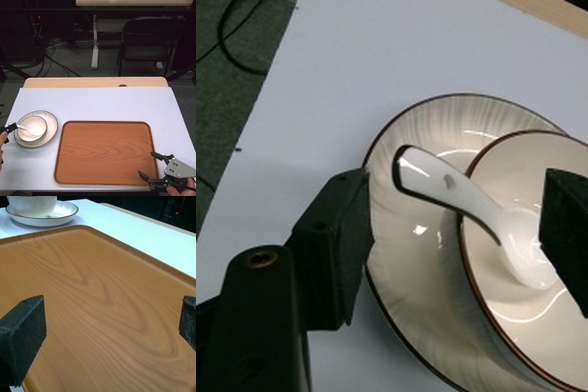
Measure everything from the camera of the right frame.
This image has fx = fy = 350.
The cream bowl @ <569, 314> or the white ceramic spoon @ <459, 204>, farther from camera? the cream bowl
The white ribbed plate @ <415, 245> or pixel <356, 265>, farther from camera? the white ribbed plate @ <415, 245>
Pixel <412, 115> or pixel <502, 348>, farther from camera? pixel <412, 115>
Pixel <332, 260> or pixel <286, 139>, farther from camera? pixel <286, 139>
Pixel <368, 241> or pixel <343, 17>, farther from camera? pixel <343, 17>
What is the Euclidean distance between the white ribbed plate @ <415, 245> and the white ceramic spoon @ <459, 204>? 66 millimeters
